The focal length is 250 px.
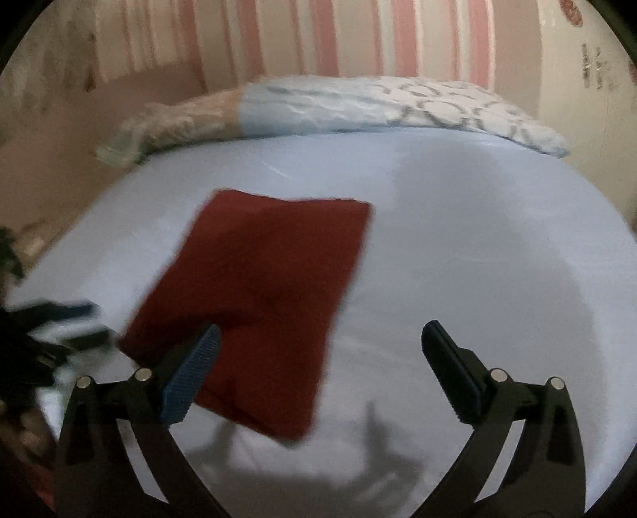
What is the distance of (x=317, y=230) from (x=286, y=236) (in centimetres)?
3.1

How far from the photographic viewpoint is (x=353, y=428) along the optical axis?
0.521 feet

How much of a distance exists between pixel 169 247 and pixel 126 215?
0.297 metres

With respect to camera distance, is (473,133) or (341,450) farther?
(473,133)

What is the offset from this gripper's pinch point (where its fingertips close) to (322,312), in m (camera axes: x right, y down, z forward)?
(0.001, 0.007, 0.054)

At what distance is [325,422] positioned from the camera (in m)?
0.165

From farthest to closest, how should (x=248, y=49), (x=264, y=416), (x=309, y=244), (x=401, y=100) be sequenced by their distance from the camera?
(x=248, y=49), (x=401, y=100), (x=309, y=244), (x=264, y=416)

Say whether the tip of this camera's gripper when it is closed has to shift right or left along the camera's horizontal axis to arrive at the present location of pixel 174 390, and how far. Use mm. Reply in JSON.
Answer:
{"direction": "left", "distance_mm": 49}

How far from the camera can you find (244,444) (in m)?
0.151

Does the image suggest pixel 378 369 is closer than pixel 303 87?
Yes

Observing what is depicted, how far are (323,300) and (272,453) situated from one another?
0.449ft

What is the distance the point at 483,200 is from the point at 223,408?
49.1 cm

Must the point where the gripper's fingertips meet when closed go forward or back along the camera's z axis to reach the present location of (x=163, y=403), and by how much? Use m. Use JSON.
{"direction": "back", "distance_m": 0.075}

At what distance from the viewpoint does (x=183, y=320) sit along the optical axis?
184 mm

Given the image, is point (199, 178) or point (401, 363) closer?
point (401, 363)

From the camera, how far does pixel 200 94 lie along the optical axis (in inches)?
57.52

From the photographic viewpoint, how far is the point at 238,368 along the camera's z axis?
0.166 m

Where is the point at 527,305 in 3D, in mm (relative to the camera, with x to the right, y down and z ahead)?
(249, 61, 210)

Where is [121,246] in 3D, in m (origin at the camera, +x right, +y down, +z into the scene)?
(-0.407, -0.016, 0.383)

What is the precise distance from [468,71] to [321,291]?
179.9 centimetres

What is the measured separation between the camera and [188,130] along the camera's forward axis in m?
0.786

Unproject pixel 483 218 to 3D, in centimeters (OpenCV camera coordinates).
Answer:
(26.9, -5.9, 33.4)

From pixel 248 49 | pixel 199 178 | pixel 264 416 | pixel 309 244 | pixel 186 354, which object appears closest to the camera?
pixel 186 354

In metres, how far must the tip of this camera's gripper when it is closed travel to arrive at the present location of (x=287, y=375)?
0.061

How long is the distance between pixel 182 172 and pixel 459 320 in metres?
0.765

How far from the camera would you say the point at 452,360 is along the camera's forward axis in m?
0.077

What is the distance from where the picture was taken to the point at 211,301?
0.641 ft
